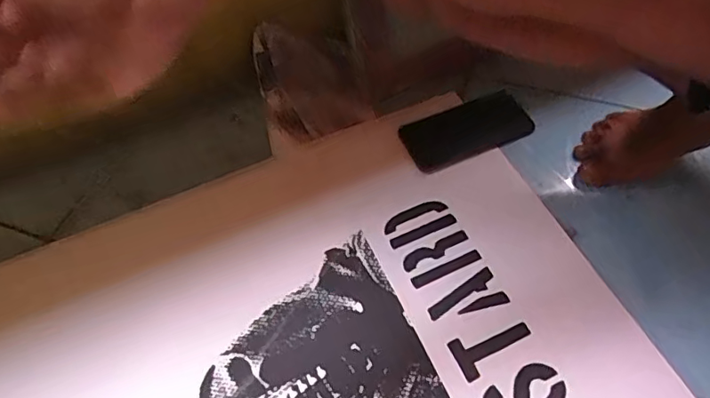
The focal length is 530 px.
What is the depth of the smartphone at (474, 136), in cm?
66.1
